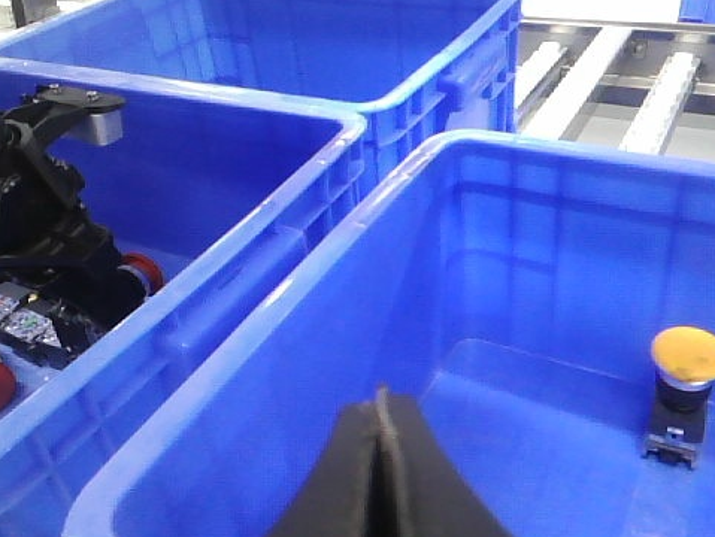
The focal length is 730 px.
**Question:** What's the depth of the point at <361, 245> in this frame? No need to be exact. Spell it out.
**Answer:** thirty-seven centimetres

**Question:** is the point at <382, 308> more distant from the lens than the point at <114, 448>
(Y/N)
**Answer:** Y

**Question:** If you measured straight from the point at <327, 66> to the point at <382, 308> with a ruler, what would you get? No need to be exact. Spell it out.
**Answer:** fifty-one centimetres

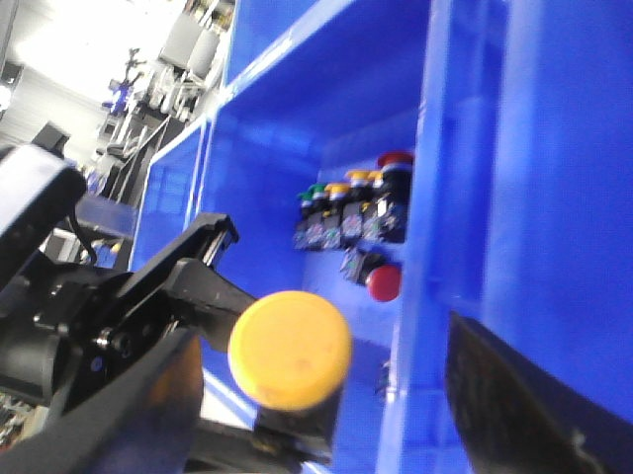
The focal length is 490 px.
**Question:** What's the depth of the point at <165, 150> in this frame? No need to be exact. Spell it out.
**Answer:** eighty-nine centimetres

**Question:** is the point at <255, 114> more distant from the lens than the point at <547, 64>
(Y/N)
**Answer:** Y

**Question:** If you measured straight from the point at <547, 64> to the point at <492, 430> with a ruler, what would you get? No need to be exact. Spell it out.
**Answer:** sixteen centimetres

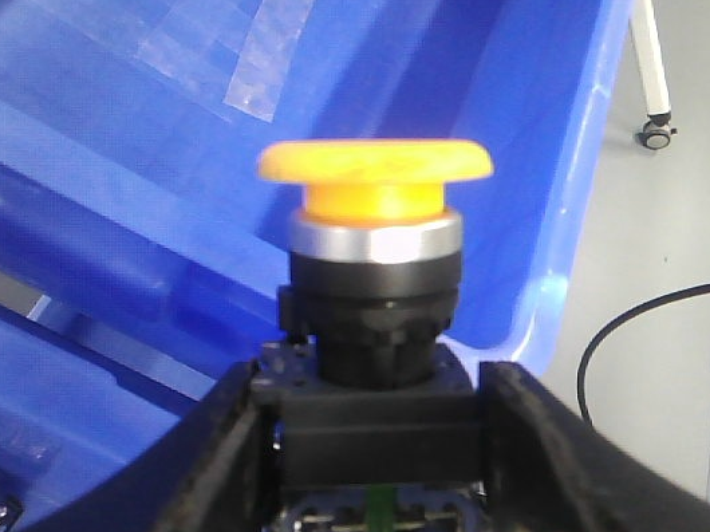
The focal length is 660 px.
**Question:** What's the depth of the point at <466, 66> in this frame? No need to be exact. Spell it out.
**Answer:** forty-seven centimetres

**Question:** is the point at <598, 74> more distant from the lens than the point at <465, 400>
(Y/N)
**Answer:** Y

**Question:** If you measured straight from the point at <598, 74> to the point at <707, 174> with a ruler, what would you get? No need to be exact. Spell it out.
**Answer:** one hundred sixty-four centimetres

